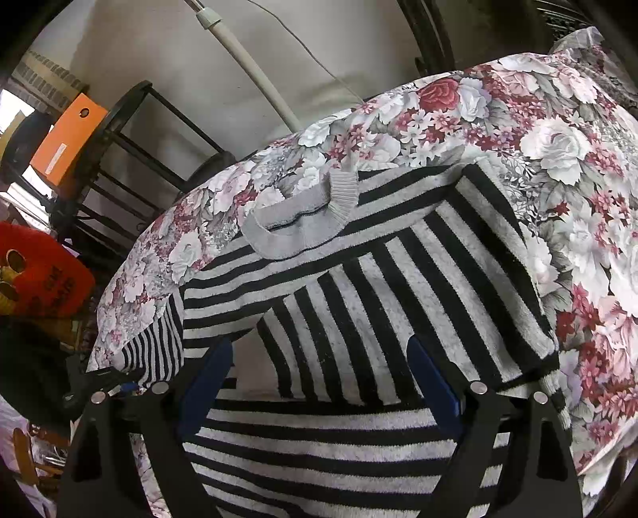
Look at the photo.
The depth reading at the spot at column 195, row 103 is 57.0 cm.
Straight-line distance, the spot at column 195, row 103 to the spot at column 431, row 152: 74.7 cm.
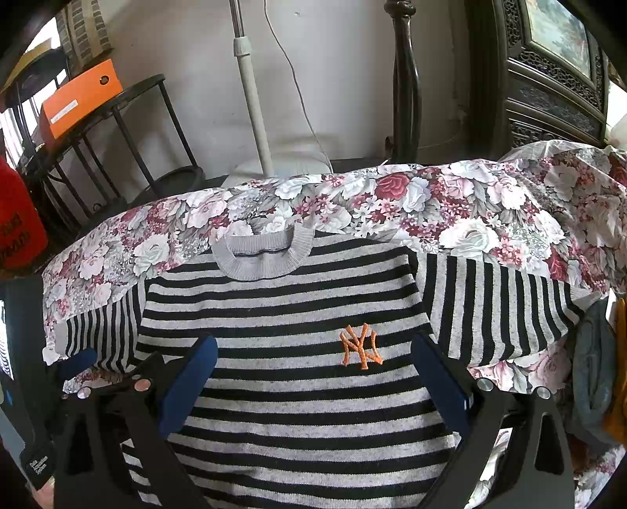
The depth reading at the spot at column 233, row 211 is 40.2 cm.
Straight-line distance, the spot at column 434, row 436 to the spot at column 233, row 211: 43.6 cm.
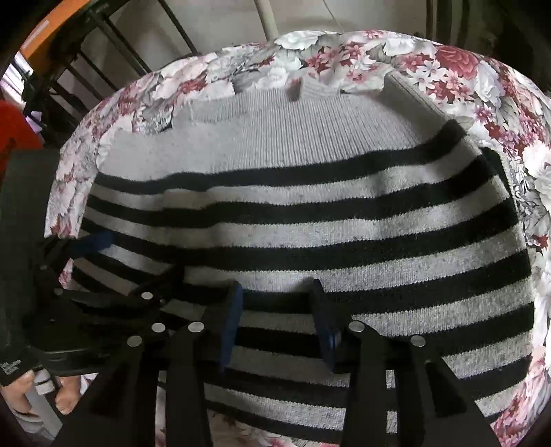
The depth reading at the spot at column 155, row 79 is 21.8 cm.
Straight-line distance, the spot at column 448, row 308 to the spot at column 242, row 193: 13.4 cm.
